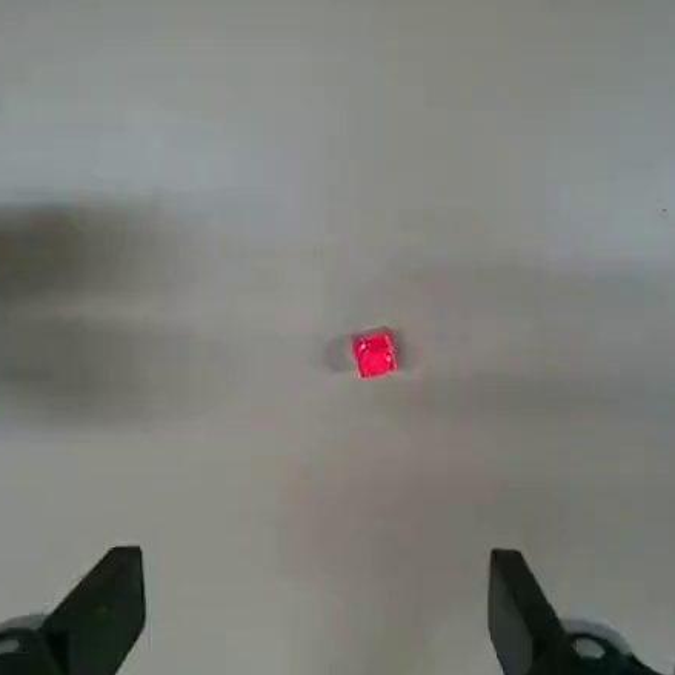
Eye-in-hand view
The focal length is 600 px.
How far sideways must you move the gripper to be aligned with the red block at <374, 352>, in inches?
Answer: right: 0.8 inches
